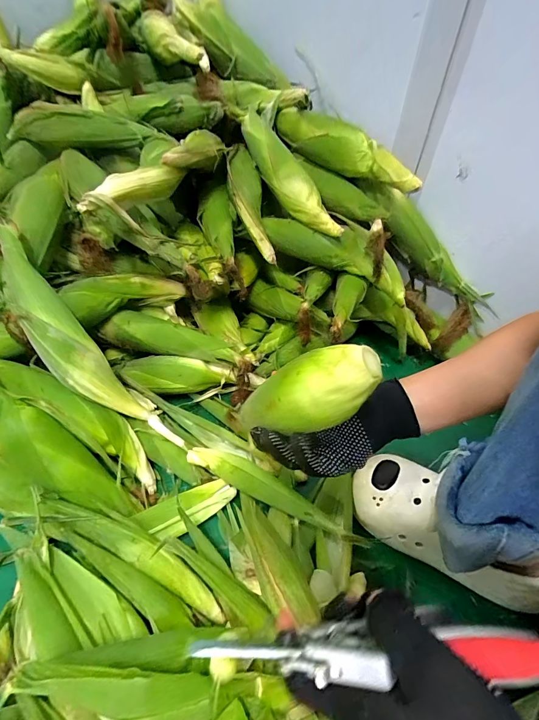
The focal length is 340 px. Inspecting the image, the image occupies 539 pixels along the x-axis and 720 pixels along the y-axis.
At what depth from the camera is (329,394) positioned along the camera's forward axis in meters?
0.256

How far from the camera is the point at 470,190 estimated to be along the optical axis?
1.888ft

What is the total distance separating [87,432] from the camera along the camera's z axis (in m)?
0.462

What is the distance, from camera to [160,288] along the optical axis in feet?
1.972

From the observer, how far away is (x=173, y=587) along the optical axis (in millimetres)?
401

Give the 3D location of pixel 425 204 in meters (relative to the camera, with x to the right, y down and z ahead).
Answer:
(0.274, -0.272, 0.603)

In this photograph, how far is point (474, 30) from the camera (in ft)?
1.533

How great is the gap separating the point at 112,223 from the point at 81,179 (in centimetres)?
12.7

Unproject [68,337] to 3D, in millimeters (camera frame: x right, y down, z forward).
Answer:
(-268, -30, 457)

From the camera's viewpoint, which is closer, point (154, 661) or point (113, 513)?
point (154, 661)

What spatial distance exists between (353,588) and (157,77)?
93.1 centimetres

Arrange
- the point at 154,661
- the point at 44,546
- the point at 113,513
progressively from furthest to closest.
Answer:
the point at 113,513 → the point at 44,546 → the point at 154,661

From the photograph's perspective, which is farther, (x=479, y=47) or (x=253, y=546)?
(x=479, y=47)

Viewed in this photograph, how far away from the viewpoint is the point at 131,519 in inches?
17.23

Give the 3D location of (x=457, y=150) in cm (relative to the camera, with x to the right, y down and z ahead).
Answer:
(30.2, -33.6, 55.2)

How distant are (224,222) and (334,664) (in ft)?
1.916

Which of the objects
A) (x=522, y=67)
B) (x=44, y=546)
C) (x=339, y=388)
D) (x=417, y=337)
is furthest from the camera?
(x=417, y=337)

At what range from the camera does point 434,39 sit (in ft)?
1.642

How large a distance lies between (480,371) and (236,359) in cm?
34.7

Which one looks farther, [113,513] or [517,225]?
[517,225]

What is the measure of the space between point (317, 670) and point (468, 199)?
2.197ft

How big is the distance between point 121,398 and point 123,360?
133mm

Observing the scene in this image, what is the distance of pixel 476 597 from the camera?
42.6 cm
